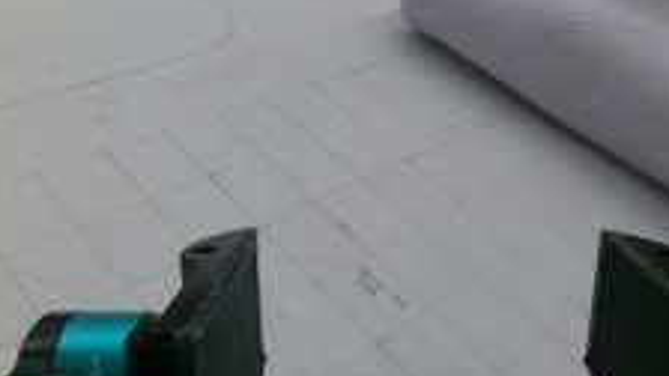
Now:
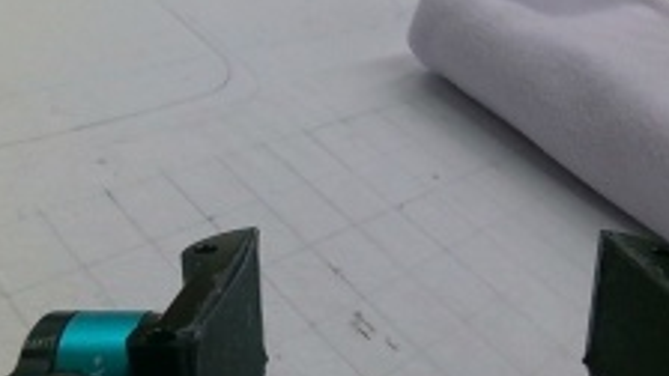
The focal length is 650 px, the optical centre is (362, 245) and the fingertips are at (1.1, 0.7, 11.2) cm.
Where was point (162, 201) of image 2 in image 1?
[162, 159]
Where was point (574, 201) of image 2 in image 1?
[591, 155]
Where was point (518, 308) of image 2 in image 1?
[534, 262]
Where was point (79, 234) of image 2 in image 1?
[76, 194]
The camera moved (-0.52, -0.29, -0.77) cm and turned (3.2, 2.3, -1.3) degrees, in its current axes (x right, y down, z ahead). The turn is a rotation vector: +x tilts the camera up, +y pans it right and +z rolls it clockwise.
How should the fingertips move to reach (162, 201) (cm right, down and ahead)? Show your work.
Same point in image 1: (162, 159)
Lens distortion: small
Without the rotation = (162, 159) rotated by (-3.2, -2.3, 1.3) degrees = (136, 190)
Disparity in x = 136 - 162 = -26 px
Pixels from centre = 136 - 362 = -226 px
Depth = (focal length * move right - pixels from centre * move ahead) / disparity = (650 * (-0.52) - (-226) * (-0.77)) / (-26) = (-338 - 174.02) / (-26) = -512.02 / (-26) = 19.7 cm
Right of the camera = (x - centre x) * depth / focal length = (162 - 362) * 19.7 / 650 = -6.1 cm
Down from the camera = (y - centre y) * depth / focal length = (201 - 245) * 19.7 / 650 = -1.3 cm
Offset = (right, down, depth) - fingertips = (-6.1, -1.3, 19.7) - (1.1, 0.7, 11.2) = (-7.2, -2.0, 8.5) cm
Between the fingers? no
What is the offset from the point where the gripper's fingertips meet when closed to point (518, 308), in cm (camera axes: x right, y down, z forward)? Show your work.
Same point in image 1: (534, 262)
Lens distortion: small
Without the rotation = (534, 262) rotated by (-3.2, -2.3, 1.3) degrees = (506, 302)
Disparity in x = 506 - 518 = -12 px
Pixels from centre = 506 - 362 = 144 px
Depth = (focal length * move right - pixels from centre * move ahead) / disparity = (650 * (-0.52) - 144 * (-0.77)) / (-12) = (-338 - (-110.88)) / (-12) = -227.12 / (-12) = 18.9 cm
Right of the camera = (x - centre x) * depth / focal length = (518 - 362) * 18.9 / 650 = 4.5 cm
Down from the camera = (y - centre y) * depth / focal length = (308 - 245) * 18.9 / 650 = 1.8 cm
Offset = (right, down, depth) - fingertips = (4.5, 1.8, 18.9) - (1.1, 0.7, 11.2) = (3.4, 1.1, 7.7) cm
Between the fingers? no
